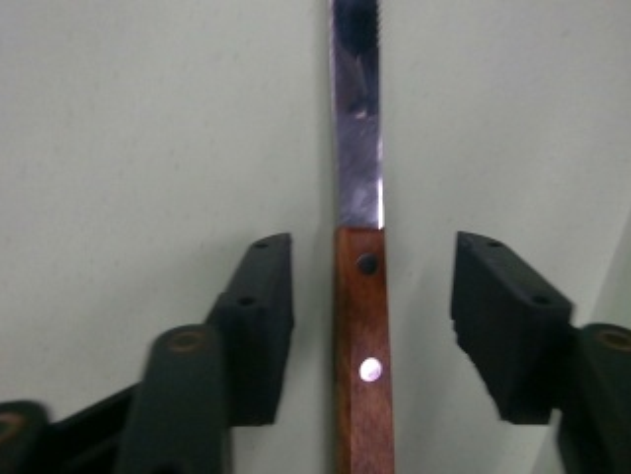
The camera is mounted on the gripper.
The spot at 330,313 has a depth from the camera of 5 in.
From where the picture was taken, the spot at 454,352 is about 5 in away.
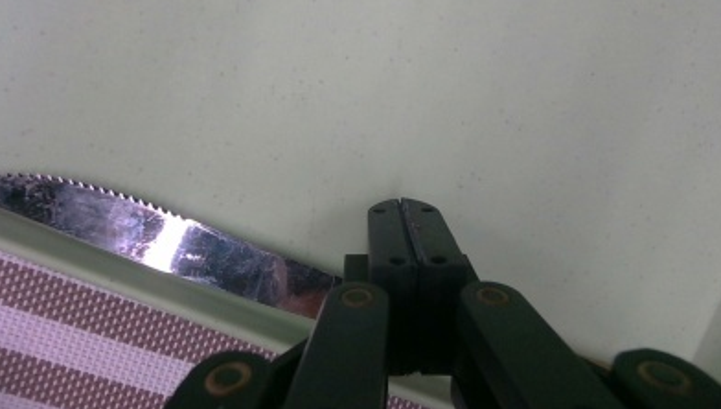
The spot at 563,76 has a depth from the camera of 5 in.
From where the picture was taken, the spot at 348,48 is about 5 in away.
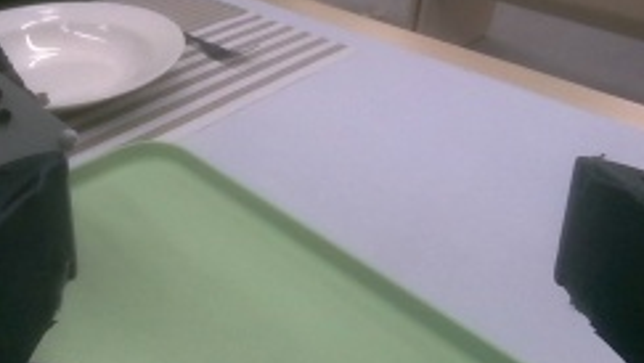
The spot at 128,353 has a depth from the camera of 11 in.
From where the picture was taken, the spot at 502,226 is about 15 in away.
